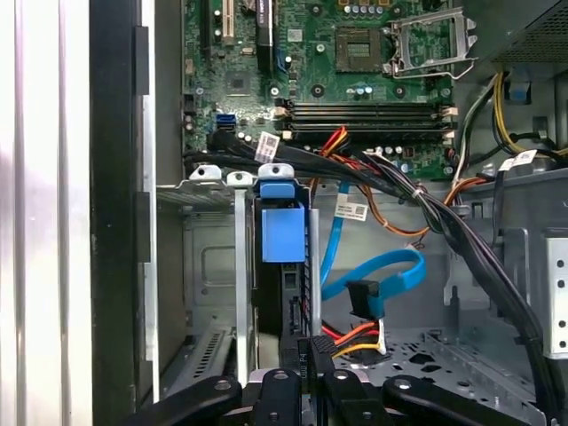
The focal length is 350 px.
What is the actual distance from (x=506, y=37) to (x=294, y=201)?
0.223 m

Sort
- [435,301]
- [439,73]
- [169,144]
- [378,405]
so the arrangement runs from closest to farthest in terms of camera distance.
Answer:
[378,405]
[169,144]
[439,73]
[435,301]

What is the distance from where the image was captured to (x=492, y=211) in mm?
267

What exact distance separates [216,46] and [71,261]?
239mm

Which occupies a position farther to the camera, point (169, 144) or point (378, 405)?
point (169, 144)

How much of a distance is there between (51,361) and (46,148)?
0.652 feet

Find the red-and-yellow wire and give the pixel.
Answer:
(354, 335)

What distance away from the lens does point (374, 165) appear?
10.55 inches

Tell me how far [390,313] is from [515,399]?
0.134 m

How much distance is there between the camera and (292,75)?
31.9 centimetres

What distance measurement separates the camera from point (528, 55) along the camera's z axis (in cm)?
28.5

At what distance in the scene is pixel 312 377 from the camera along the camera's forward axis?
0.130 m

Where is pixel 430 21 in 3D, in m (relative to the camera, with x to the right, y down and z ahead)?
(0.135, -0.176, 0.315)

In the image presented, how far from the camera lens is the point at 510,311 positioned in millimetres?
207

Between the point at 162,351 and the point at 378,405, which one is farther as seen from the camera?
the point at 162,351

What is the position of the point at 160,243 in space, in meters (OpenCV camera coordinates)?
(-0.086, 0.019, 0.250)

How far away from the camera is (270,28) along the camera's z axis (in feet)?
0.824

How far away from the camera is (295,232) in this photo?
0.574 ft

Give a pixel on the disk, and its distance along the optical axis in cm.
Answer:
(283, 235), 17.4 cm
